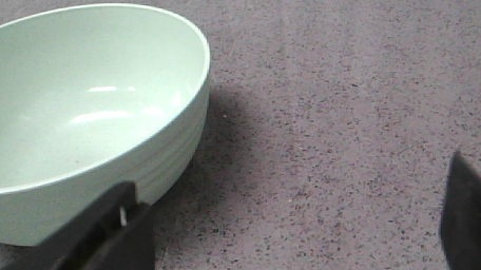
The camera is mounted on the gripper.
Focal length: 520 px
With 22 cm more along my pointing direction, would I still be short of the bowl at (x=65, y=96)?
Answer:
yes
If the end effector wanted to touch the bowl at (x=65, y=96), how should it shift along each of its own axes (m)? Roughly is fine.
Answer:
0.18 m left, then 0.10 m down, then 0.29 m forward
